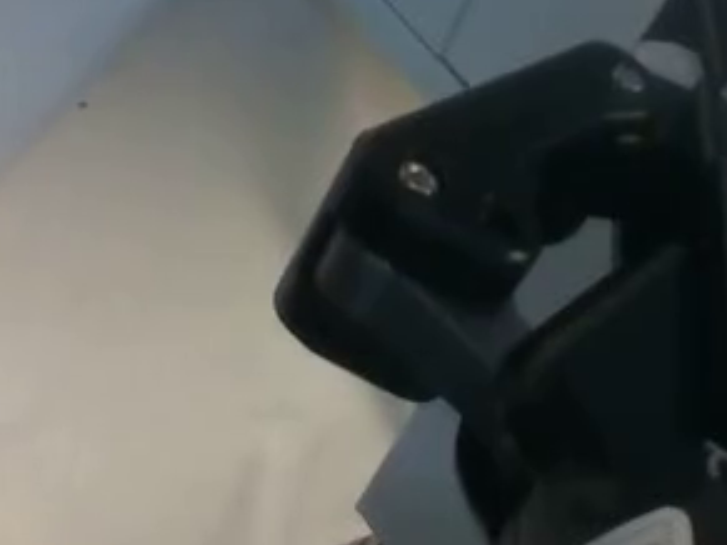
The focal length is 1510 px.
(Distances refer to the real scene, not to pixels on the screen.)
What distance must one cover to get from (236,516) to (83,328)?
25.6cm

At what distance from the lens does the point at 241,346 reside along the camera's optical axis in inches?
31.44

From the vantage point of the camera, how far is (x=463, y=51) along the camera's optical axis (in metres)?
0.530

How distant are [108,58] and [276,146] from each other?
5.32 inches

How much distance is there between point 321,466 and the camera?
950 mm

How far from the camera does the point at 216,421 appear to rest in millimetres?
841

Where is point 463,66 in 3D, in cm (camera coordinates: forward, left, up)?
(53.2, -3.5, 7.3)

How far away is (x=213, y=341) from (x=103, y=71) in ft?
0.784

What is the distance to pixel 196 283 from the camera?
0.733 meters

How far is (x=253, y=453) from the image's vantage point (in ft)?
2.922

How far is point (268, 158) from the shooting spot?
0.691 metres

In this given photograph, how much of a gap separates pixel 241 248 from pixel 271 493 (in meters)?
0.251

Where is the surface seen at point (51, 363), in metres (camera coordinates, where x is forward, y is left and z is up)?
(0.716, 0.142, -0.042)

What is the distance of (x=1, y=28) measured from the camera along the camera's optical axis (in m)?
0.542

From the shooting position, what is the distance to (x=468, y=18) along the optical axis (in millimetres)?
525

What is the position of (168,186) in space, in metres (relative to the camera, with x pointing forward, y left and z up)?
(0.668, 0.084, 0.037)

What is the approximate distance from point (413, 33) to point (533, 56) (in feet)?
0.199
